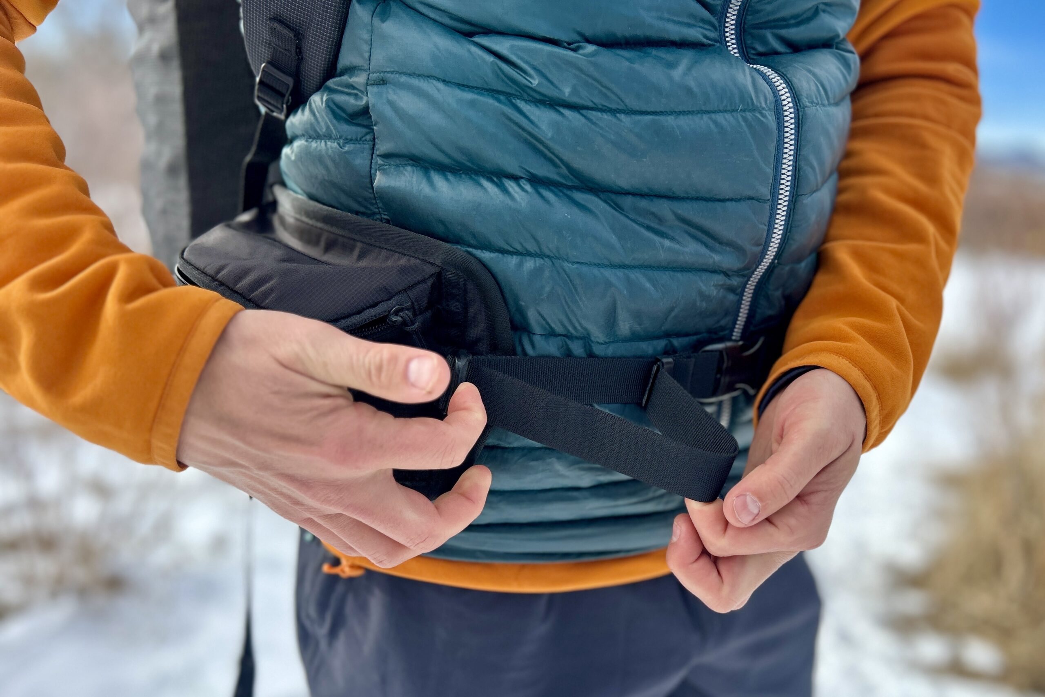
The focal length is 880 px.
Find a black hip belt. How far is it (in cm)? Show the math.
Location: (476, 342)
Edges: (205, 233), (736, 450)
Size in pixels = √((736 - 205)² + (450 - 233)²) = 574 px
True size ≈ 36.2 cm
Distance from the camera = focal length × true size / size in pixels = 880 × 36.2 / 574 = 55.5 cm
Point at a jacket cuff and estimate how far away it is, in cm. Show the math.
Location: (186, 380)
Edges: (155, 462), (219, 297)
Size in pixels = √((219 - 155)² + (462 - 297)²) = 177 px
True size ≈ 8.9 cm
Distance from the camera = focal length × true size / size in pixels = 880 × 8.9 / 177 = 44.2 cm
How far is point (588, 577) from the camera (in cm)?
63.4
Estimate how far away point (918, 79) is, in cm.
70.1
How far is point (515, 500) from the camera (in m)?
0.608
